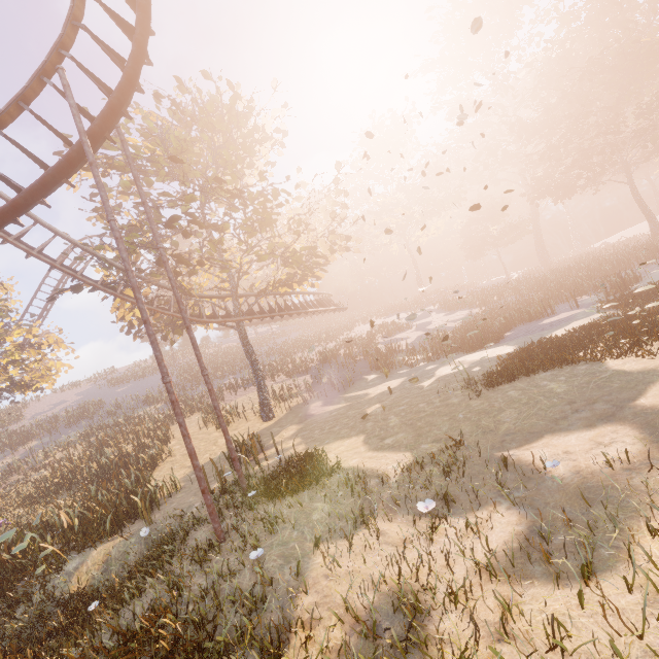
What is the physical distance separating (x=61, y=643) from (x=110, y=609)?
1537 millimetres

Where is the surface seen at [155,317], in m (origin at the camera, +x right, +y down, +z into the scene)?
(-10.30, -0.70, 19.56)

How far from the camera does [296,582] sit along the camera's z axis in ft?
17.7

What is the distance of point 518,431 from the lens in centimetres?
779

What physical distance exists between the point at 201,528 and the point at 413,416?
7065mm

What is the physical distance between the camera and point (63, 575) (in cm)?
905

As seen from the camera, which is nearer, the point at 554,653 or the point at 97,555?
the point at 554,653

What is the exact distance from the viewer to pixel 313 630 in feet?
14.4

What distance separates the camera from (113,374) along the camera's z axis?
198ft

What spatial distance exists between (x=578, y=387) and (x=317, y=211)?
1686 cm

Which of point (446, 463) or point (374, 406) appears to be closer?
point (446, 463)

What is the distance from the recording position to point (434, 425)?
32.2ft

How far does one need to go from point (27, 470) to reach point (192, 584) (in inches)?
1149

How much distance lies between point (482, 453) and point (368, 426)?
5062 millimetres

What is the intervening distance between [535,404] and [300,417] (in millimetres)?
12646

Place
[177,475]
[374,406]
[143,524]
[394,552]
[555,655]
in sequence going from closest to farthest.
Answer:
[555,655] → [394,552] → [143,524] → [374,406] → [177,475]

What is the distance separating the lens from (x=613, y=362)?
8.96 meters

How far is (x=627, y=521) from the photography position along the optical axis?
14.5 feet

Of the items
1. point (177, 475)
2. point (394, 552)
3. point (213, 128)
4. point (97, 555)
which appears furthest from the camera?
point (213, 128)

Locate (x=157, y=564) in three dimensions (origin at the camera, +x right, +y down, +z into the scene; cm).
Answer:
(-412, 562, 787)

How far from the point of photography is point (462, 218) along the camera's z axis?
68.8 meters

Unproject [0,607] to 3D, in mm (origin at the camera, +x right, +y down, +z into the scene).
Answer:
(-8892, 7501, 8906)

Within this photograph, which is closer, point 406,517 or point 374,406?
point 406,517
